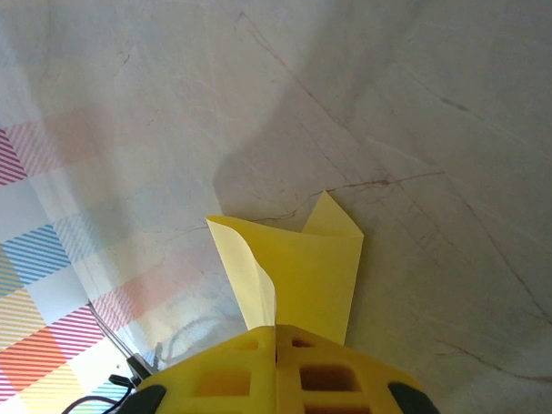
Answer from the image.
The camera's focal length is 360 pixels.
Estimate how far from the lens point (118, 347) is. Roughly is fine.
Roughly 60 centimeters.
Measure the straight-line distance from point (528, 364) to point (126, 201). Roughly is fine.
It's about 22 centimeters.
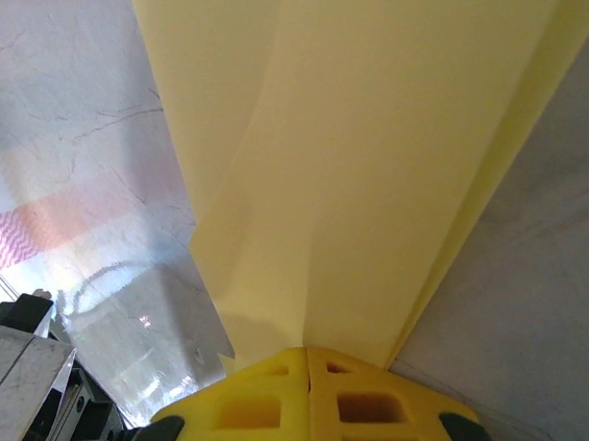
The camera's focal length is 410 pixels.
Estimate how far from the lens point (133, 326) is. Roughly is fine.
Roughly 19 centimeters.
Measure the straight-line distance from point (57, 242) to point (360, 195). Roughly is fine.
It's about 20 centimeters.
